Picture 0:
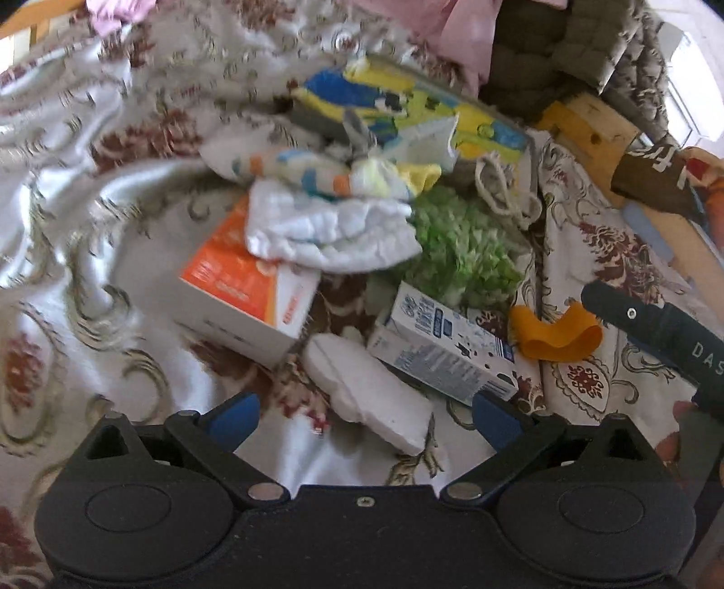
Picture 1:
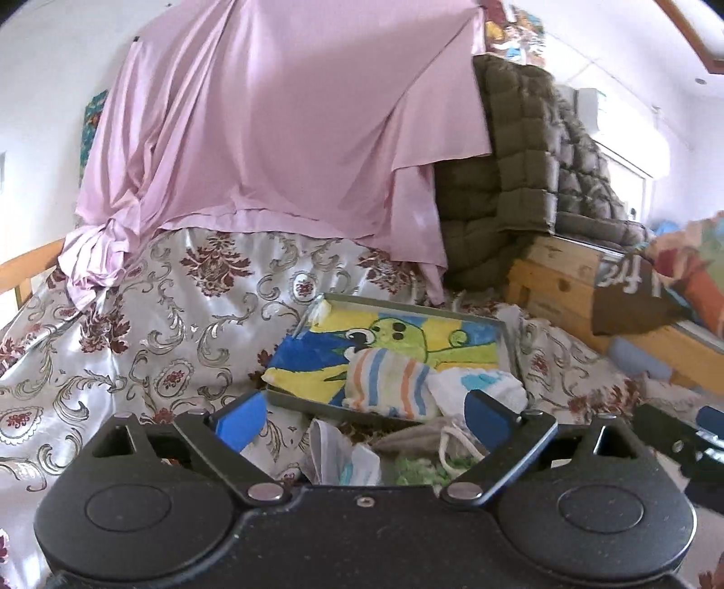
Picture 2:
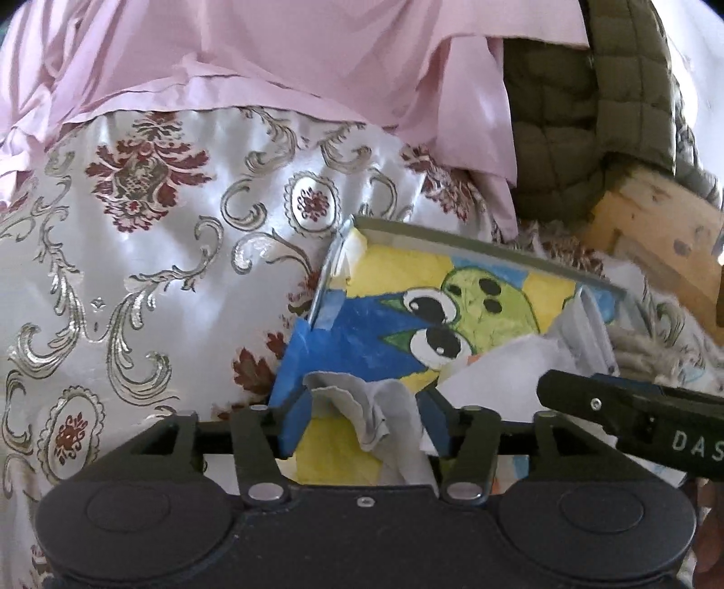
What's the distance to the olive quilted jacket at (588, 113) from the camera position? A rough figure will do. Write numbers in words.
Sixteen inches

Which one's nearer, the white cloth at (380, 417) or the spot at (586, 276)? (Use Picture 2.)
The white cloth at (380, 417)

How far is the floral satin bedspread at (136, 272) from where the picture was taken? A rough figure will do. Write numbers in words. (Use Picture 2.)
Nine inches

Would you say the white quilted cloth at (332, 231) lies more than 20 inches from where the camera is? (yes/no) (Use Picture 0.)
No

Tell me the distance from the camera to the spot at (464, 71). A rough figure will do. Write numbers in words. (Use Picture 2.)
Sixteen inches

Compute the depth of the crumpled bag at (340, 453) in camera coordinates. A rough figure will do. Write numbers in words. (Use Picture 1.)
Thirteen inches

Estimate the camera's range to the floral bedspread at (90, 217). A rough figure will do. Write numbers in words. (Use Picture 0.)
Seven inches

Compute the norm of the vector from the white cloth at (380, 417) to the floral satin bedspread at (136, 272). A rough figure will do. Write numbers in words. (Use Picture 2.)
Nine inches

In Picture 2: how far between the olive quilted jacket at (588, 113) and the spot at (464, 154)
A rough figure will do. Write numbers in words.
Ten inches

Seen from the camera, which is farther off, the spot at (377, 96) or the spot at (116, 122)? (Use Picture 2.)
The spot at (377, 96)

